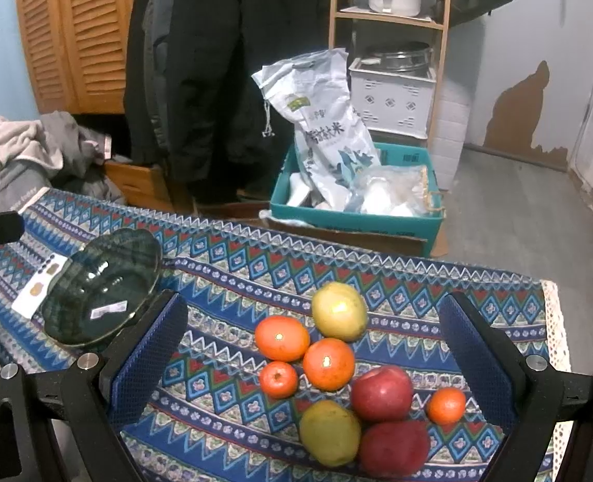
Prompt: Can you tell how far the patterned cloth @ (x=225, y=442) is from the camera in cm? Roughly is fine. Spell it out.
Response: thirty-one centimetres

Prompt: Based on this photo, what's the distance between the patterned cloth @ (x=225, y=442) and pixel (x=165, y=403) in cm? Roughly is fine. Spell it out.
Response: nine centimetres

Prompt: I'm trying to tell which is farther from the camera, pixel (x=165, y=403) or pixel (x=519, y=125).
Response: pixel (x=519, y=125)

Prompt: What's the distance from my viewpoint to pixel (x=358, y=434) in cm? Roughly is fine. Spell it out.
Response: twenty-eight centimetres

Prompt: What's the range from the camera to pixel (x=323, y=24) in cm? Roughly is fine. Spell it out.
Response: seventy centimetres

